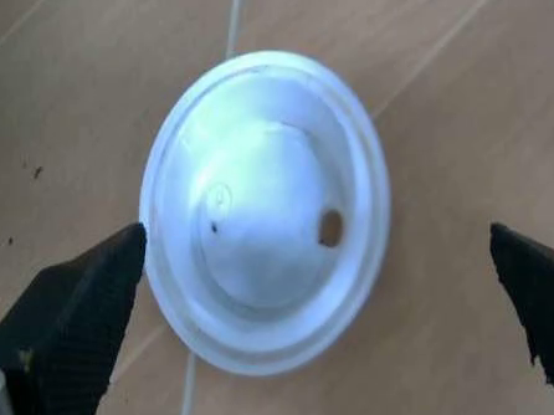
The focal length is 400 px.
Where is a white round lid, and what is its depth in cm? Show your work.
Pixel: (266, 201)
Edge pixels: (140, 213), (389, 213)
Span in pixels = 389 - 140 = 249 px
Actual span ~ 9.5 cm
Distance = focal length * actual span / span in pixels = 400 * 9.5 / 249 = 15.3 cm
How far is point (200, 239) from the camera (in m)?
0.157
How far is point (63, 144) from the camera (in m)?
0.177
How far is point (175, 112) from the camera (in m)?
0.161
